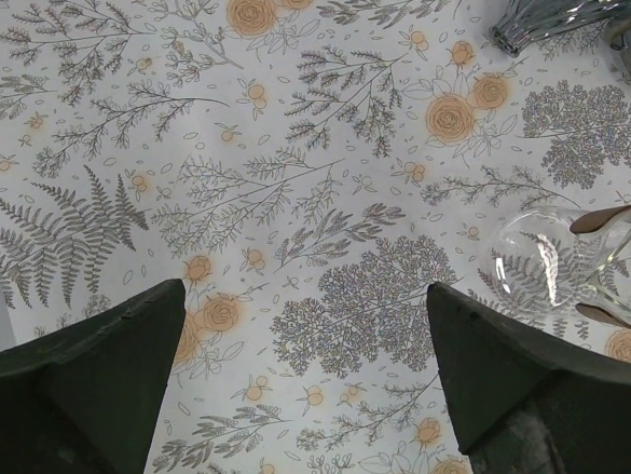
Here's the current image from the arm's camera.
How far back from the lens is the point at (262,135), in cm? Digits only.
33
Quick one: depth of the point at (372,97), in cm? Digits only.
34
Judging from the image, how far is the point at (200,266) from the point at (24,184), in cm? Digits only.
15
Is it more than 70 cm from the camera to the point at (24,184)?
no
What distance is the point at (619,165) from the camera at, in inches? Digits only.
14
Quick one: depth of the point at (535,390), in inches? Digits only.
3
